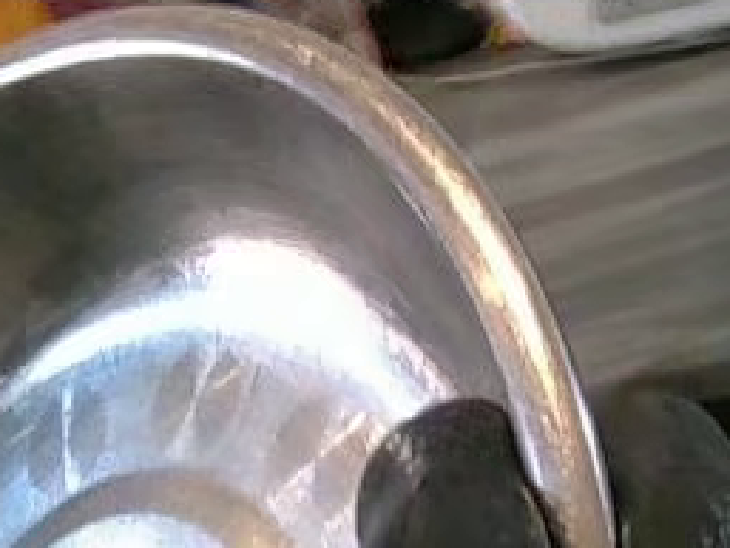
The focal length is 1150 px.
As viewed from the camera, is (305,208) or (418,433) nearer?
(418,433)

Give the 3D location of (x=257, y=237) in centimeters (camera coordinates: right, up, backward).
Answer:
(-1.3, 0.4, -14.9)

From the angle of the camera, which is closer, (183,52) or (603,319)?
(183,52)

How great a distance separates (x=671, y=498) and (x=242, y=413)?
0.084 meters

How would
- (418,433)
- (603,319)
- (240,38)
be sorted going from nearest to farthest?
(418,433) < (240,38) < (603,319)

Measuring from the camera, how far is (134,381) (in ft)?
0.540

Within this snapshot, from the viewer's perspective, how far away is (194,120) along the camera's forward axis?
5.46 inches

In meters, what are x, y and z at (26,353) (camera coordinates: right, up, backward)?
(-0.050, -0.012, -0.177)

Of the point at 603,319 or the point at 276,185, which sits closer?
the point at 276,185

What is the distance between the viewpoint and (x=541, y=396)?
8.1 cm

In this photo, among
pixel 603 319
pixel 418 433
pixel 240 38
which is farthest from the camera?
pixel 603 319

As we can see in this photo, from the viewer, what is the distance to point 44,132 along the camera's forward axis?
0.503ft

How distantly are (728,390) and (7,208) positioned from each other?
0.778ft

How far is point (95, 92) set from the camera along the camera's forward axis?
0.143 meters

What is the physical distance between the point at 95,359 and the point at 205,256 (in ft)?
0.087

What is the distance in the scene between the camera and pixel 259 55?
0.118m

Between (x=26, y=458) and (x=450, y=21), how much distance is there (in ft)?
2.409

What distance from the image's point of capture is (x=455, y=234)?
92mm

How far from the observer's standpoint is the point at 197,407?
0.156 m

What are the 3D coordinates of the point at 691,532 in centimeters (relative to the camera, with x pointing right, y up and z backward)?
(2.0, -1.6, -6.9)

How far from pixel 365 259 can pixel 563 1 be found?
1.942ft

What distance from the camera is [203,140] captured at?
0.141 meters
